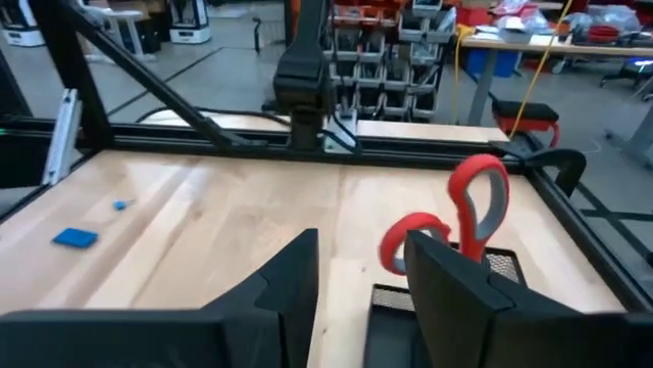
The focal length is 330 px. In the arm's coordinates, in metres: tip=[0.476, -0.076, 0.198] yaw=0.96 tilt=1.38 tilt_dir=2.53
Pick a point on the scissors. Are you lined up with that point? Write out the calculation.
Scissors: at (480, 164)
Going straight down, the gripper lands: below the image
Error right in the image ≈ 0.064 m
Error up in the image ≈ 0.059 m
Image right, in the arm's axes = (cos(yaw), sin(yaw)) = (cos(0.96), sin(0.96)) = (0.574, 0.819)
Image up, in the arm's axes = (-sin(yaw), cos(yaw)) = (-0.819, 0.574)
Move = error right × image right + error up × image up = 0.064 × (0.574, 0.819) + 0.059 × (-0.819, 0.574) = (-0.012, 0.086) m
Goal = tip + move = (0.476, -0.076) + (-0.012, 0.086) = (0.464, 0.010) m
Distance to move = √((-0.012)² + 0.086²) = 0.087 m
Lined up (within 0.02 m)? 0.087 ≥ 0.02, so no
